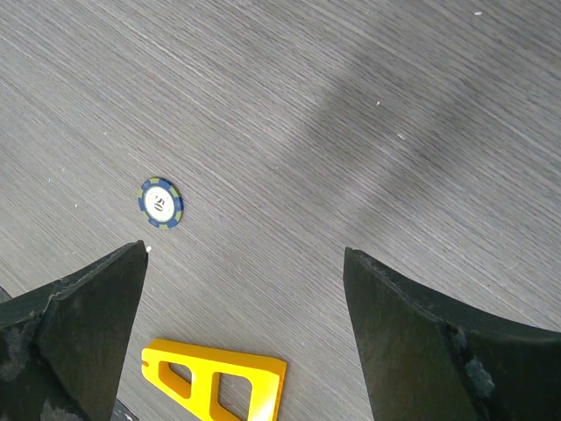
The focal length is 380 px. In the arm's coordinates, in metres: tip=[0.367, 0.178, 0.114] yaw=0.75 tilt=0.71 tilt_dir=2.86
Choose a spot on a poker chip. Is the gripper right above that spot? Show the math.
Poker chip: pixel (161, 201)
Where the gripper would land: (310, 197)
Error right in the picture ≈ -0.113 m
Error up in the picture ≈ -0.015 m
Picture right, in the arm's axes = (cos(yaw), sin(yaw)) = (cos(0.75), sin(0.75)) = (0.732, 0.682)
Picture up, in the arm's axes = (-sin(yaw), cos(yaw)) = (-0.682, 0.732)
Move = error right × picture right + error up × picture up = -0.113 × (0.732, 0.682) + (-0.015) × (-0.682, 0.732) = (-0.072, -0.088) m
Target = tip + move = (0.367, 0.178) + (-0.072, -0.088) = (0.295, 0.090) m
Length of the move = √((-0.072)² + (-0.088)²) = 0.114 m
Lined up (within 0.02 m)? 0.114 ≥ 0.02, so no
